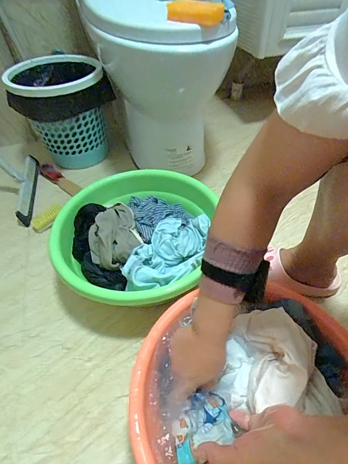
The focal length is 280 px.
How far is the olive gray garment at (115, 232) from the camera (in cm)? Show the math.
Endpoints: (116, 203), (116, 269)
True span ≈ 14.7 cm
Apparent span = 269 − 203 = 66 px
Distance = focal length × true span ÷ apparent span = 280 × 14.7 ÷ 66 = 62.4 cm
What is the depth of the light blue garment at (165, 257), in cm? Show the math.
Endpoints: (121, 268), (199, 268)
True span ≈ 16.5 cm
Apparent span = 199 − 121 = 78 px
Distance = focal length × true span ÷ apparent span = 280 × 16.5 ÷ 78 = 59.2 cm
